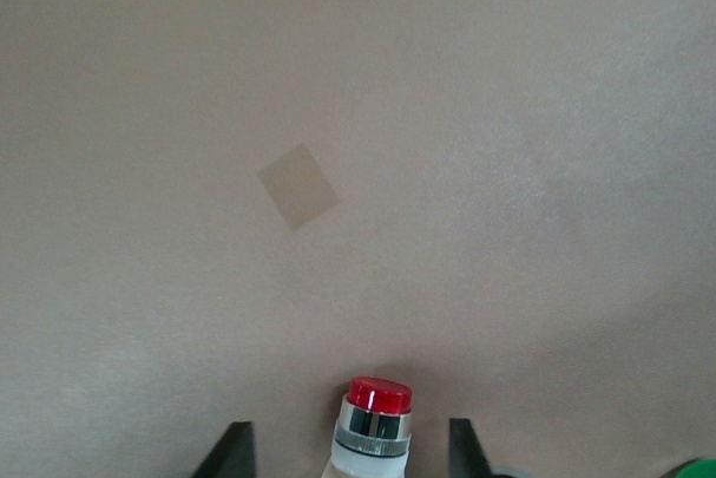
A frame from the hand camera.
### Looking at the image, how far left or right of the fingertips is the red button near <367, 463>?
0.2 inches right

### Work out how far the red button near <367, 463> is from the camera's viewpoint.
6.1 inches

